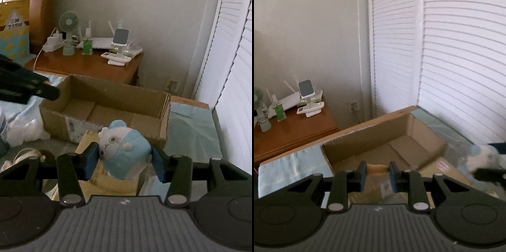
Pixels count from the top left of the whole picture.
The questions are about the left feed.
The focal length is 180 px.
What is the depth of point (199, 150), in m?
0.33
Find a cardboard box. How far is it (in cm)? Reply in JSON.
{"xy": [107, 107], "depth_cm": 41.1}
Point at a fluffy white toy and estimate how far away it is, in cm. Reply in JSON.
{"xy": [26, 131], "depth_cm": 29.5}
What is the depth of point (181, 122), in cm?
39.6
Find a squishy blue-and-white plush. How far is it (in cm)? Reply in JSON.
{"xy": [124, 150], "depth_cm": 12.9}
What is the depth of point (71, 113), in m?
0.38
